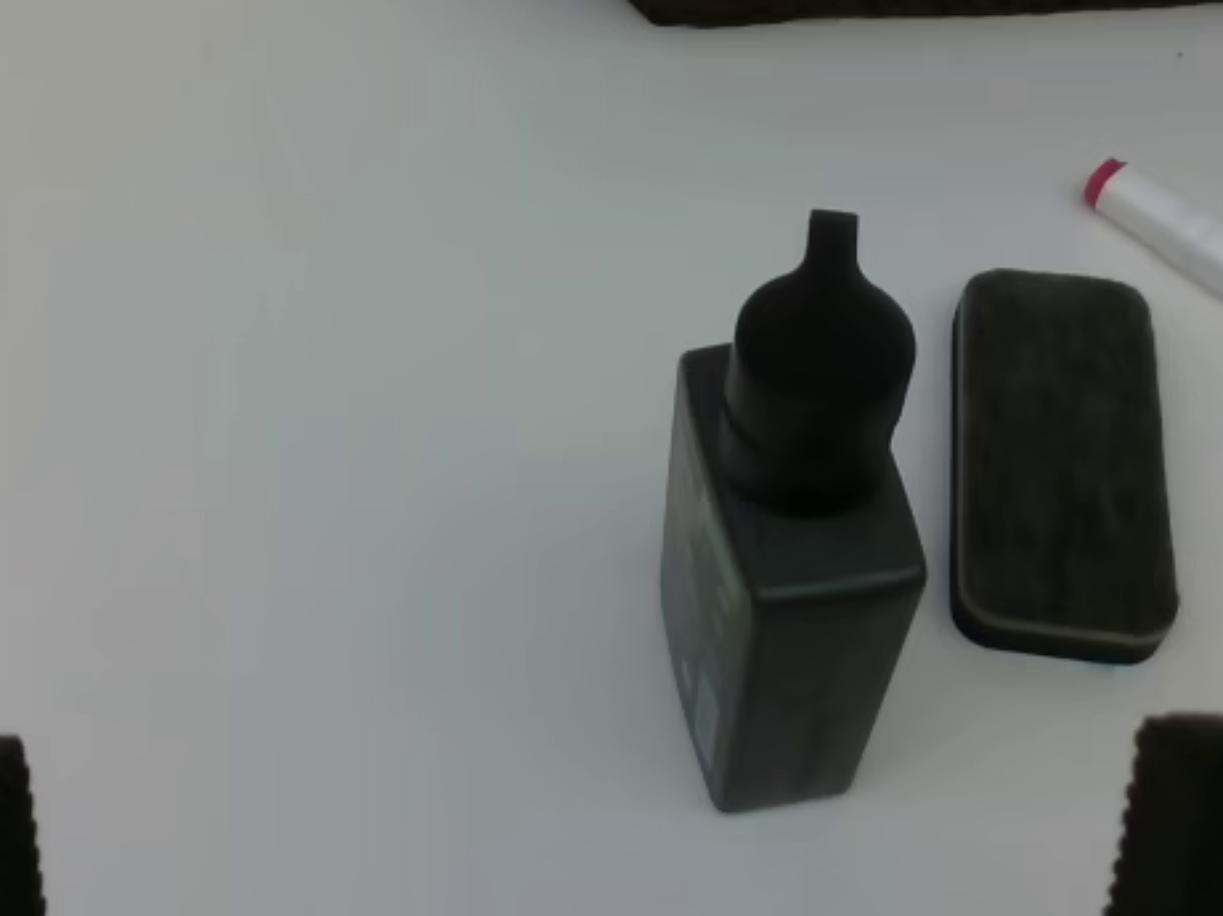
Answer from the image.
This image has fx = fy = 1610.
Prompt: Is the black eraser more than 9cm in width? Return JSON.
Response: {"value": false}

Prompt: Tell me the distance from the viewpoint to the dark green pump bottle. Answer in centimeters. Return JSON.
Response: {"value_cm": 30.0}

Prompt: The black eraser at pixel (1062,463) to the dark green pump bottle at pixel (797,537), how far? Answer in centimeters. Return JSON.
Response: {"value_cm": 13.7}

